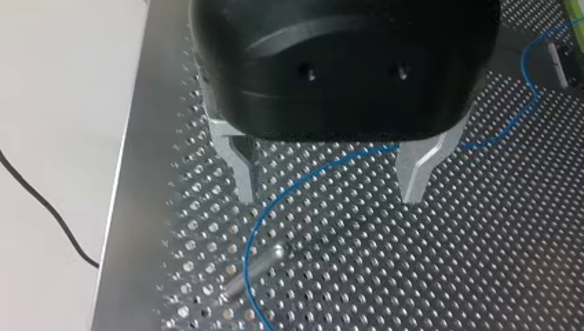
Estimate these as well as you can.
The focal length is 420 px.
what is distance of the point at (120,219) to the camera Maybe 384 mm.
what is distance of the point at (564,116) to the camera Maybe 713 mm.
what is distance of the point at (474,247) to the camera Maybe 526 mm.
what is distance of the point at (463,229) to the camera Maybe 530 mm.
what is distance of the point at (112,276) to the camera Maybe 364 mm.
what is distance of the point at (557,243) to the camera Maybe 583 mm.
